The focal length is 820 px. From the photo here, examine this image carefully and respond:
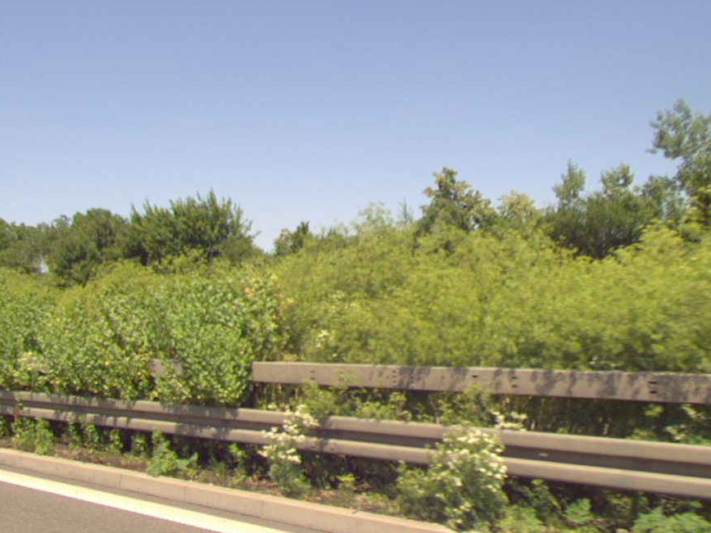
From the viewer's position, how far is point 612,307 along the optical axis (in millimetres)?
5534

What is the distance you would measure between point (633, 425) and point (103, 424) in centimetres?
575

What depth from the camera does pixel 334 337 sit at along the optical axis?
23.4 feet

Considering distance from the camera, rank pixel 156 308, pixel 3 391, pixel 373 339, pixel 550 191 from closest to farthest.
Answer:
pixel 373 339, pixel 156 308, pixel 3 391, pixel 550 191

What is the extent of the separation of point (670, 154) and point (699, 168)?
1443 mm

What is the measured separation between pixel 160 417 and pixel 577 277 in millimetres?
4300

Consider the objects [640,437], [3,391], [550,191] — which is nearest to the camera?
[640,437]

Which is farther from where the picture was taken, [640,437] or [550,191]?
[550,191]

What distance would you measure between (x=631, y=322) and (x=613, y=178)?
1175 inches

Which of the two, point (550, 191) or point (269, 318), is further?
point (550, 191)

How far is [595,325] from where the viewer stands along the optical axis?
561 cm

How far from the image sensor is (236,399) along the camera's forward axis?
7451 millimetres

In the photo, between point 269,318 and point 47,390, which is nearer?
point 269,318

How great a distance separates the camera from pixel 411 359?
6.80m

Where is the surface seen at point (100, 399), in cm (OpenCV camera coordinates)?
(-290, 148, 915)

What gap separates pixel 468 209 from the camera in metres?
40.8

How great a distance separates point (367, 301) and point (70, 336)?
13.1 feet

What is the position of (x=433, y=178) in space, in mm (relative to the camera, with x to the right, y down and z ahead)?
(3888, -4243, 41392)

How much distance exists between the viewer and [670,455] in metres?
4.96

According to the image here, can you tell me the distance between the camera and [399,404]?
22.4 ft

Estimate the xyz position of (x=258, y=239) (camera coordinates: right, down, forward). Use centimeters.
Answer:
(-622, -163, 5238)

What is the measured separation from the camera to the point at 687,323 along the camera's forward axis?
5249 mm

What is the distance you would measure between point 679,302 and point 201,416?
433 centimetres
